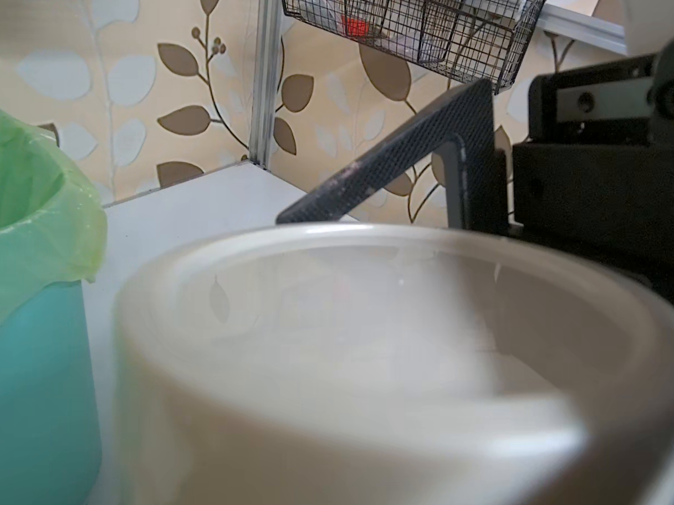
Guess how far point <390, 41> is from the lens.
From the lens, point <390, 41> is about 54.5 cm away.
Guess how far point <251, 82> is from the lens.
From the lens, point <251, 82> is about 79.6 cm away.
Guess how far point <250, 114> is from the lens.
From the lens, point <250, 114> is about 83.5 cm away.
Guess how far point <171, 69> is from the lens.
From the lens, point <171, 69> is about 64.6 cm away.
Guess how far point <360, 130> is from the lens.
From the lens, point <360, 130> is about 75.0 cm away.
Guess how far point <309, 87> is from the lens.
From the lens, point <309, 87> is about 77.7 cm away.
